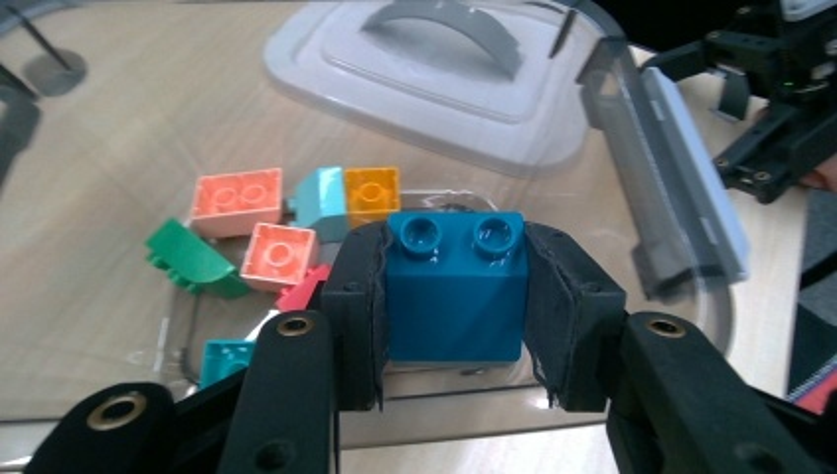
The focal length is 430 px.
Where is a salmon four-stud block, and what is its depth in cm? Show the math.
Location: (237, 204)
Edge pixels: (192, 209), (281, 199)
Size in the image = √((281 − 192)² + (209 − 199)²) = 90 px
Physical size ≈ 4.9 cm
Depth = focal length × physical size ÷ size in the image = 430 × 4.9 ÷ 90 = 23.4 cm
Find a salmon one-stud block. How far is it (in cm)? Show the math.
Location: (281, 259)
Edge pixels: (275, 292), (285, 225)
Size in the image = √((285 − 275)² + (292 − 225)²) = 68 px
Physical size ≈ 3.5 cm
Depth = focal length × physical size ÷ size in the image = 430 × 3.5 ÷ 68 = 22.1 cm
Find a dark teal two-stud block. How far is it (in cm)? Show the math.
Location: (455, 287)
Edge pixels: (456, 212), (456, 364)
Size in the image = 364 − 212 = 152 px
Physical size ≈ 3.7 cm
Depth = focal length × physical size ÷ size in the image = 430 × 3.7 ÷ 152 = 10.5 cm
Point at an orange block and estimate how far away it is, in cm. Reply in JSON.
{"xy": [372, 192], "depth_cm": 25.0}
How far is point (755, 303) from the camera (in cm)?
25.3
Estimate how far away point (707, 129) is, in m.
0.296
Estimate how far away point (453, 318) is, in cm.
9.8
